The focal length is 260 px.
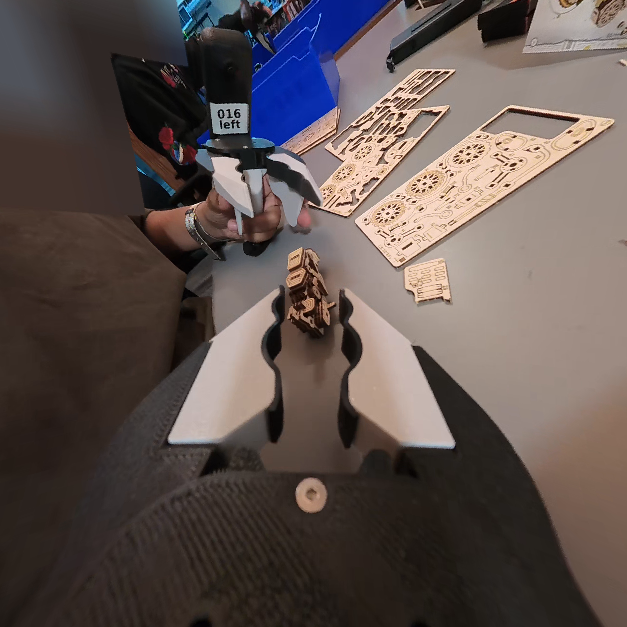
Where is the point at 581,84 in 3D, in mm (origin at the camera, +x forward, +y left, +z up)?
(207, -211, 180)

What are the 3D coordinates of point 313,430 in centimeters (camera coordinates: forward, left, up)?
(17.7, 0.0, -7.9)

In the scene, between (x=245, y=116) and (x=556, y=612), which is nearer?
(x=556, y=612)

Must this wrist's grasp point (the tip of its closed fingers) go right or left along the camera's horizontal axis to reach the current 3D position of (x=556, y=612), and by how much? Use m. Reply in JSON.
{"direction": "right", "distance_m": 0.036}

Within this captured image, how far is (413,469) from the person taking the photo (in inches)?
2.37

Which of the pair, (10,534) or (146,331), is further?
(146,331)

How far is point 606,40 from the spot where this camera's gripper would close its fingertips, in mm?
309

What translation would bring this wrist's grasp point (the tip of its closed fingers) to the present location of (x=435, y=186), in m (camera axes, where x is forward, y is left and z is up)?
(0.082, -0.108, 0.098)

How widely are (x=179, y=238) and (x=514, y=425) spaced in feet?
1.427

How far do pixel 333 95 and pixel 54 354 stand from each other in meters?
0.554

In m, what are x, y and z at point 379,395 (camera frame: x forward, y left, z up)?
(0.074, -0.019, -0.023)

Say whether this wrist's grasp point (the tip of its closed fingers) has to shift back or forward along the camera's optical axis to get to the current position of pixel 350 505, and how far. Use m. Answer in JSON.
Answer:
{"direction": "back", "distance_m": 0.104}

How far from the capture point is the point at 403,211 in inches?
9.44

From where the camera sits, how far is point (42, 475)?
144 mm

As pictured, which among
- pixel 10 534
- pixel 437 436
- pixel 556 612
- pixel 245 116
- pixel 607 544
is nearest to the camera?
pixel 556 612

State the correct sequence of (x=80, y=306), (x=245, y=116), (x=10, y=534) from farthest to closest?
(x=245, y=116) > (x=80, y=306) > (x=10, y=534)

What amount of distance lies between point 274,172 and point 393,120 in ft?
0.620

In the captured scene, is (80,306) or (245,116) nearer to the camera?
(80,306)

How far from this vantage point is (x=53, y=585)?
0.139 feet

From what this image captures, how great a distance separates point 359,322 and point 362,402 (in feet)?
0.126

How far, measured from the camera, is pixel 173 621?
0.120ft

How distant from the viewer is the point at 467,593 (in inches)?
1.54

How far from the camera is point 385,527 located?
1.80 inches

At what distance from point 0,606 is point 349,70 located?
0.835 metres

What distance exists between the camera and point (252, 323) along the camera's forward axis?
0.103 m

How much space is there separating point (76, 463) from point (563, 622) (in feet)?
0.710

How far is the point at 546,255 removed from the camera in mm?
154
